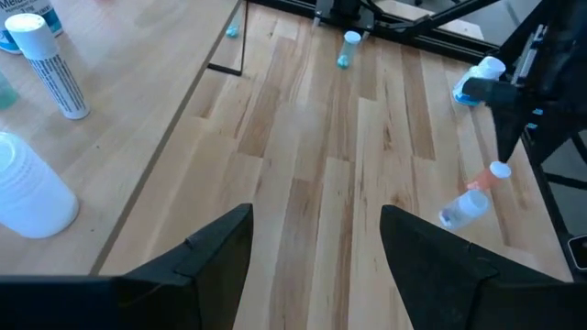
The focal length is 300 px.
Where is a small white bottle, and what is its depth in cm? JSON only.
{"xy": [27, 27], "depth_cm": 16.2}
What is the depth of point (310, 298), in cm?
32.4
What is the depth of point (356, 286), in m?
0.341
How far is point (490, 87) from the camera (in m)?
0.341
